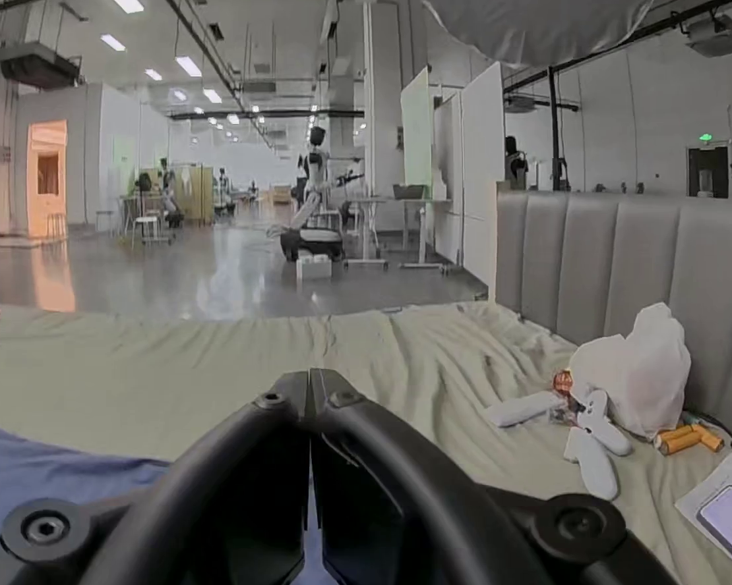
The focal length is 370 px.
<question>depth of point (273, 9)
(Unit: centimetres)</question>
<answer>551</answer>
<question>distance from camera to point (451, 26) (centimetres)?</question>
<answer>99</answer>
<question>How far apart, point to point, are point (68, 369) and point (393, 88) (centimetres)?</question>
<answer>600</answer>
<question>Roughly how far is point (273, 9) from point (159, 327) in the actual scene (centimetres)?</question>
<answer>719</answer>
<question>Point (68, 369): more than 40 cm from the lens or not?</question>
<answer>yep</answer>
